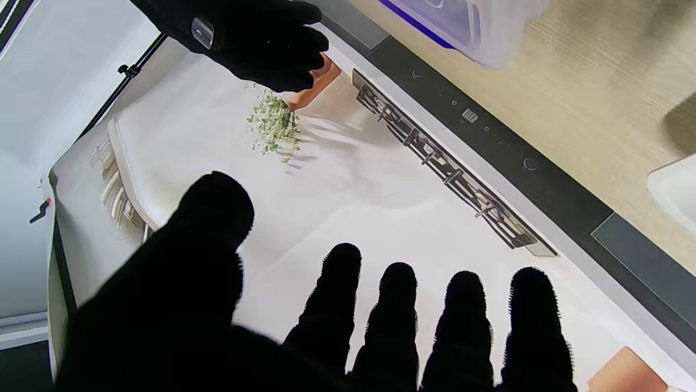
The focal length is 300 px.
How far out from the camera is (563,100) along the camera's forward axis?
272 millimetres

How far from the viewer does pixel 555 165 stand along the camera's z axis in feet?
1.248

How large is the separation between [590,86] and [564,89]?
0.025m

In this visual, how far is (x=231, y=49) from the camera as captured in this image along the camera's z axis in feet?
0.791

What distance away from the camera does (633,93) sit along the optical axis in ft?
0.680

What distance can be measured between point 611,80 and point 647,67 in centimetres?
3.2

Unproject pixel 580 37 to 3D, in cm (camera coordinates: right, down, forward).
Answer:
(16.2, -11.4, 20.9)

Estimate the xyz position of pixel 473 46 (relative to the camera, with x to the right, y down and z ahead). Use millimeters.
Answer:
(66, -84, 164)

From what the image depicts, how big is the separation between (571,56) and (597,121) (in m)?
0.066

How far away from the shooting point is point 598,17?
7.31 inches

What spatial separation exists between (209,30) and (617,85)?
0.287 m

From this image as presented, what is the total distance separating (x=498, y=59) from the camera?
15.9cm

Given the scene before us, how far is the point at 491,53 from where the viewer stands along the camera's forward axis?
6.16 inches

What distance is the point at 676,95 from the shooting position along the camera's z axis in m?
0.182

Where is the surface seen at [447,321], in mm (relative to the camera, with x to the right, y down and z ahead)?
(37, 49, 118)

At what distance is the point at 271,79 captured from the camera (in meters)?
0.262

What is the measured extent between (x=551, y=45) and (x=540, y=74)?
1.48 inches

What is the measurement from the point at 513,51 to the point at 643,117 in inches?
5.57
